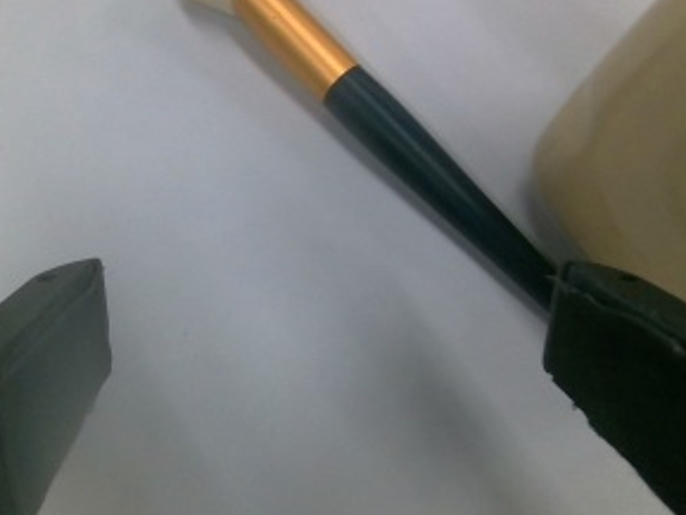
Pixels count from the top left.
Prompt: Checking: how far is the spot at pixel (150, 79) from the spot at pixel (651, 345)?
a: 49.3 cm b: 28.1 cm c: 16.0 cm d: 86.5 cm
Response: c

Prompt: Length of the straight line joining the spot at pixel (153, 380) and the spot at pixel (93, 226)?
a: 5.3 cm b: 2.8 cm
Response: a

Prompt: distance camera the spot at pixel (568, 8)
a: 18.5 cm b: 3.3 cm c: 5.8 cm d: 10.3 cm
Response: a

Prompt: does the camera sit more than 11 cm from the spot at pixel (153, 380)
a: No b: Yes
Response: b

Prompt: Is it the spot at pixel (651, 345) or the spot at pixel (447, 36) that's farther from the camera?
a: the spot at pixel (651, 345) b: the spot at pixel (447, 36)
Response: b

